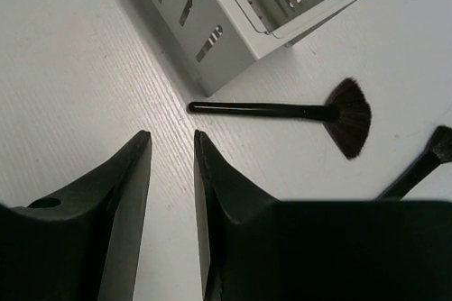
the thin brush handle at column 327, row 114 forward offset from the fingertips along the gripper's axis - 0.129 meters
the thin brush handle at column 327, row 114 lateral offset from the jaws - 0.144 meters right
